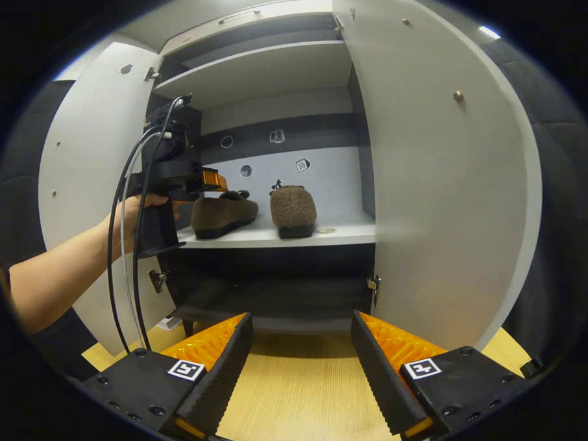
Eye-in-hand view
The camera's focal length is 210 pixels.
the brown fuzzy shoe at x=291, y=199 width across (mm) = 72
the brown fuzzy shoe at x=291, y=199 distance from viewpoint (mm) = 318
